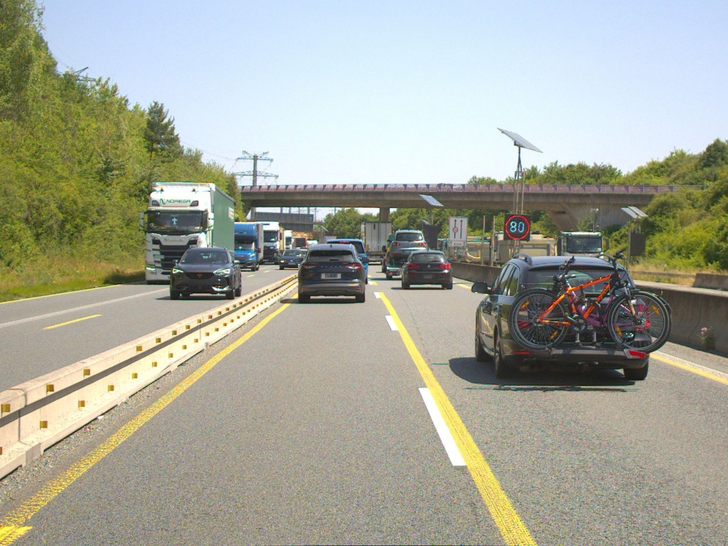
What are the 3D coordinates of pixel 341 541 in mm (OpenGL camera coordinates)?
(-113, -1381, -8069)

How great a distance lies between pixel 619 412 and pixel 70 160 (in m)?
58.1

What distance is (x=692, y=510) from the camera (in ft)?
29.9

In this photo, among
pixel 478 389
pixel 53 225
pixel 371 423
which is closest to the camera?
pixel 371 423

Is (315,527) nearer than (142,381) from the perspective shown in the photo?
Yes

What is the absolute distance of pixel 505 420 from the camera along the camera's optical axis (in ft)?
44.8

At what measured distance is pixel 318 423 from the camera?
13.3 metres

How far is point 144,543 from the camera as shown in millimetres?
8014

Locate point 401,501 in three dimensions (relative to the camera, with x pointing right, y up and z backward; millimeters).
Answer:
(233, -1387, -9542)

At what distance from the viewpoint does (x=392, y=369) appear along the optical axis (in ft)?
62.5

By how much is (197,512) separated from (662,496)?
2.86m

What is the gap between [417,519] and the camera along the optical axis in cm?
879

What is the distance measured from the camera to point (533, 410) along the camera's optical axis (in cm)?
1453

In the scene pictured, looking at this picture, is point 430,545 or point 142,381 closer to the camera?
point 430,545

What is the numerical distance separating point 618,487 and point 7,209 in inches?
1752

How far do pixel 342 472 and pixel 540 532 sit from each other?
2.40m

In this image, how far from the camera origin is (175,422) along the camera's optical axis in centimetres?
1330

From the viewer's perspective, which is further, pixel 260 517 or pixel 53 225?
pixel 53 225

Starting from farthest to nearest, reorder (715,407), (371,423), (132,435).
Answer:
(715,407) > (371,423) > (132,435)

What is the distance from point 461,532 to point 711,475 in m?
2.80

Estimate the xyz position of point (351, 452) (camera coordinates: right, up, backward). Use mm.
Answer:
(-92, -1310, -11448)

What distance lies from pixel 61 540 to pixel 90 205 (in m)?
62.5

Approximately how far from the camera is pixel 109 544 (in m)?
7.94
